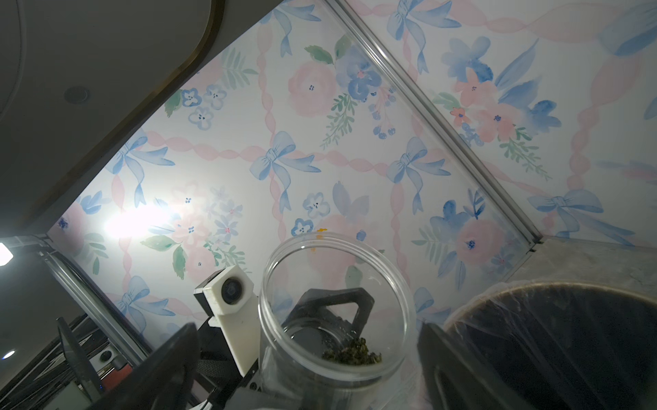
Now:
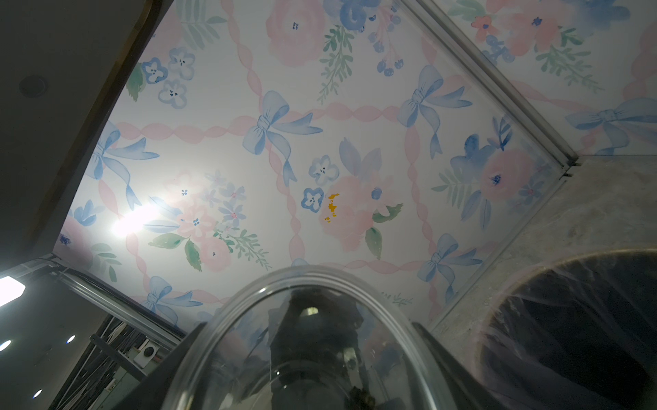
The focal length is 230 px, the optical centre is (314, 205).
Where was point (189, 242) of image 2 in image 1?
[179, 248]
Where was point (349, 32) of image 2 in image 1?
[353, 100]
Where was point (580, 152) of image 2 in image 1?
[543, 232]
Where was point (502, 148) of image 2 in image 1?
[476, 216]
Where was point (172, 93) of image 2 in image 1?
[201, 117]
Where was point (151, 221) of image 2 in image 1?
[150, 222]
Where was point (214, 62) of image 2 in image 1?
[241, 101]
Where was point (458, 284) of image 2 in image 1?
hidden
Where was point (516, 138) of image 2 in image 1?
[489, 211]
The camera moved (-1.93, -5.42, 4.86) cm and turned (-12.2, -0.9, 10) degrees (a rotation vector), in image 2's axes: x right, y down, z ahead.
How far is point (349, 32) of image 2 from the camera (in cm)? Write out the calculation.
Same point in image 1: (353, 100)
Lens distortion: small, but non-square pixels can throw off triangulation
Estimated depth ≈ 52.9 cm
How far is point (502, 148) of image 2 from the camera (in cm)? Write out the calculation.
Same point in image 1: (476, 216)
Lens distortion: small
Corrected for the turn = (476, 216) rotated by (12.2, 0.9, -10) degrees = (481, 137)
Parallax in x = 481 − 502 = -21 px
Pixels from centre = 481 − 314 = 167 px
Depth = (focal length × move right − pixels from centre × move ahead) ÷ parallax = (230 × (-1.93) − 167 × 4.86) ÷ (-21) = (-443.9 − 811.62) ÷ (-21) = -1255.52 ÷ (-21) = 59.8 cm
